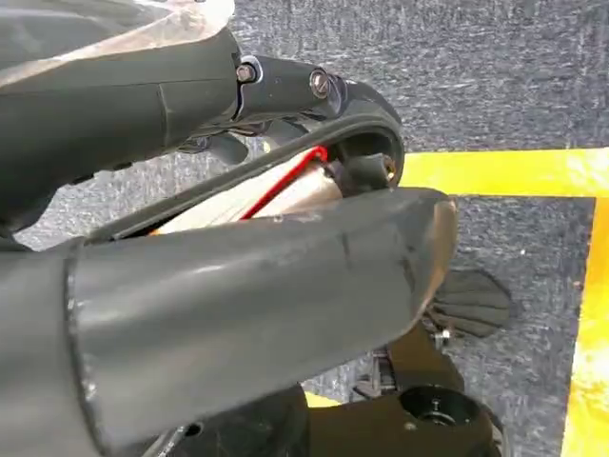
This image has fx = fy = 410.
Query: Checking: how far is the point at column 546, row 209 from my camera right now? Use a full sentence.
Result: The distance from the camera to the point at column 546, row 209 is 54 cm.
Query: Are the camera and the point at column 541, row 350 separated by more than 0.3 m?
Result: Yes
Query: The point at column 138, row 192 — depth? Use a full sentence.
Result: From the viewpoint of this photo, the point at column 138, row 192 is 95 cm away.
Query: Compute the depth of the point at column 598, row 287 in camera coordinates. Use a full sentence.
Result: Along the camera's viewing axis, the point at column 598, row 287 is 52 cm out.
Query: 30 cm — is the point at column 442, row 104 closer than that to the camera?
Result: No
